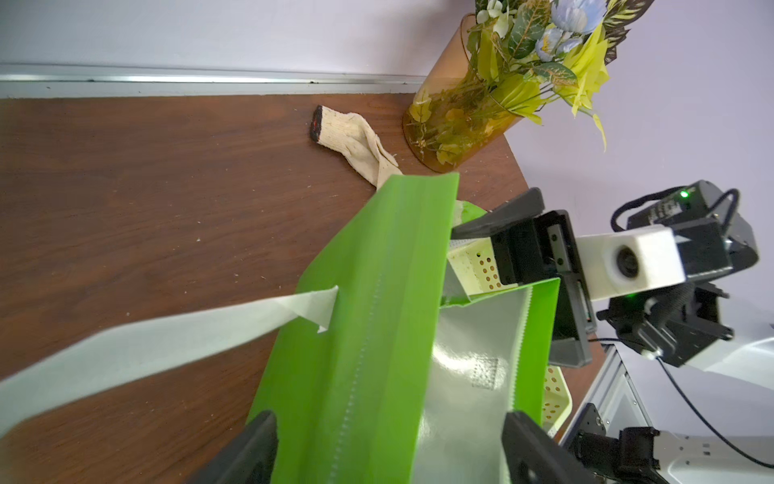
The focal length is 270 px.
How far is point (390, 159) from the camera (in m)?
0.463
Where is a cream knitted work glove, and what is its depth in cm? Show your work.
Position in the image: (342, 133)
Opposite edges: (346, 158), (370, 126)
Apparent size = √((370 − 346)² + (158 − 126)²) = 40 px
Physical size ≈ 6.4 cm
Depth = focal length × physical size ÷ apparent size = 270 × 6.4 ÷ 40 = 43.2 cm
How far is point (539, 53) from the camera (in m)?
0.353
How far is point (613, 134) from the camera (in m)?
0.592
